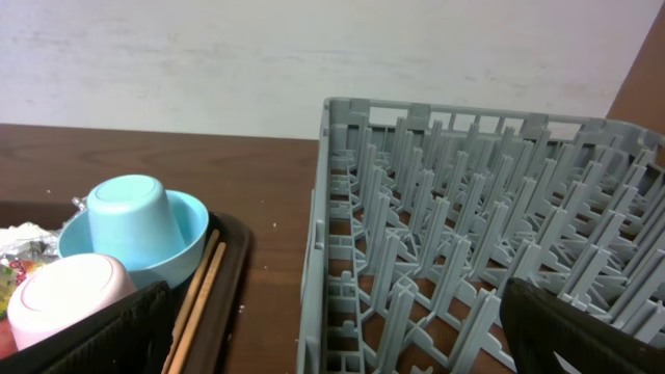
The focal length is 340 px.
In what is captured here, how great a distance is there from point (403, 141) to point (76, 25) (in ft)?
1.71

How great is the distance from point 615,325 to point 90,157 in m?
0.66

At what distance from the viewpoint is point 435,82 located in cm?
57.5

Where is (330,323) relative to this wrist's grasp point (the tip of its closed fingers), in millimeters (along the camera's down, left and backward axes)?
(75, -1, -173)

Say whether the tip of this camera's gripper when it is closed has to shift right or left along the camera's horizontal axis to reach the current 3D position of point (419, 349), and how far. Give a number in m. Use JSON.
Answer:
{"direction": "right", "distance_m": 0.069}

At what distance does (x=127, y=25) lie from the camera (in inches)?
20.11

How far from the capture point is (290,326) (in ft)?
0.91

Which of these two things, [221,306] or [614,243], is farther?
[614,243]

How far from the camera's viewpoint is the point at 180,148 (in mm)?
551

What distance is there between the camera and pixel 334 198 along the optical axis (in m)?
0.43

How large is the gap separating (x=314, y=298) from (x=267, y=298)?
136mm

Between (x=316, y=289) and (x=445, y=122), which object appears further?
(x=445, y=122)

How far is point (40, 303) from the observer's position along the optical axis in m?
0.18

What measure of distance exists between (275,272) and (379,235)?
0.356 feet

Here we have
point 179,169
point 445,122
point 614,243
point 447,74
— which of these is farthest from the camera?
point 447,74

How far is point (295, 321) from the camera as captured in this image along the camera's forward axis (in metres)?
0.28

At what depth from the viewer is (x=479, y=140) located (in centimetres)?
45.5

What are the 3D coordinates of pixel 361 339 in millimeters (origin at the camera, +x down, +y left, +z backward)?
(116, -24, -253)

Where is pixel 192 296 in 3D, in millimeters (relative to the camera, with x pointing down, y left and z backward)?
(95, 117, -286)

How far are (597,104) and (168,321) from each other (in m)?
0.76

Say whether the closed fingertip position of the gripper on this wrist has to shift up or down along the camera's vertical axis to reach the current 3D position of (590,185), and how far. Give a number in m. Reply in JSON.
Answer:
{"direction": "up", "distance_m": 0.035}

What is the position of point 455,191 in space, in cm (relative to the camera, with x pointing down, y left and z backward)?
(0.7, -15.2, -40.5)

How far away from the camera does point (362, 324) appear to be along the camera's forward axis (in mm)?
272

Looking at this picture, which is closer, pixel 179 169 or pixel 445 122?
pixel 179 169

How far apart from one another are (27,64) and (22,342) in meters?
0.55

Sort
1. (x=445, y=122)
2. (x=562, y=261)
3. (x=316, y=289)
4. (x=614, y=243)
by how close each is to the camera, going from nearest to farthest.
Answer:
1. (x=316, y=289)
2. (x=562, y=261)
3. (x=614, y=243)
4. (x=445, y=122)

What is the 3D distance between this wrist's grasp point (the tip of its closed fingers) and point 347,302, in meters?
0.20
